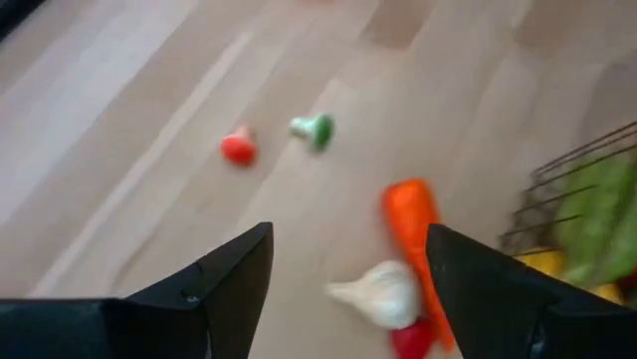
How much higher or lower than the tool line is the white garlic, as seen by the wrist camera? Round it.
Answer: 9 cm down
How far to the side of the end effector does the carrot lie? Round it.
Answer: 6 cm right
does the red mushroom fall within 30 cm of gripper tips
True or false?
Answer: True
